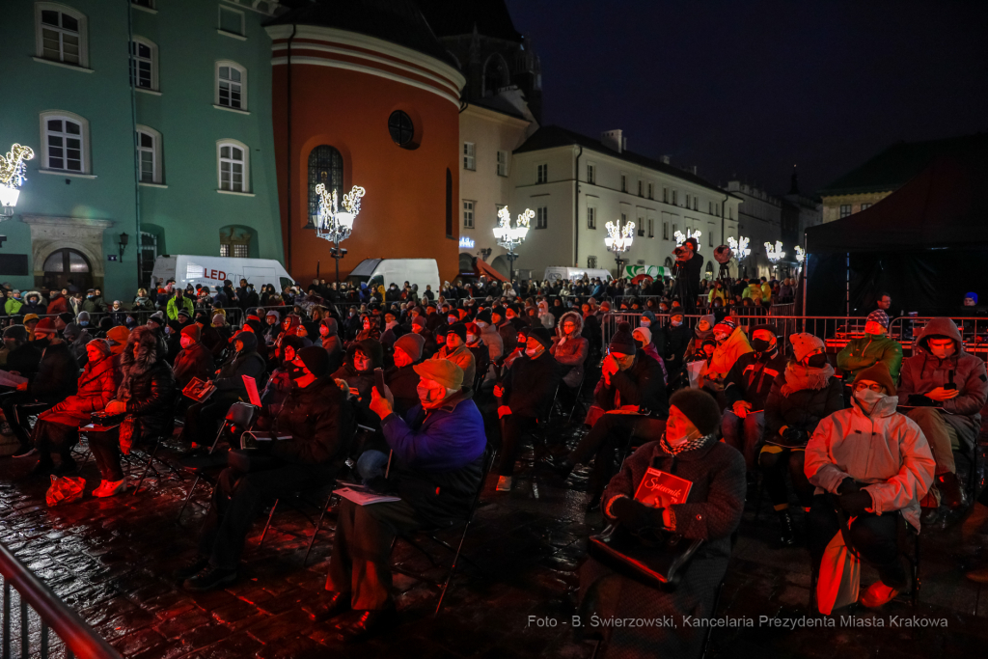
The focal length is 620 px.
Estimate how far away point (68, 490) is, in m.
5.973
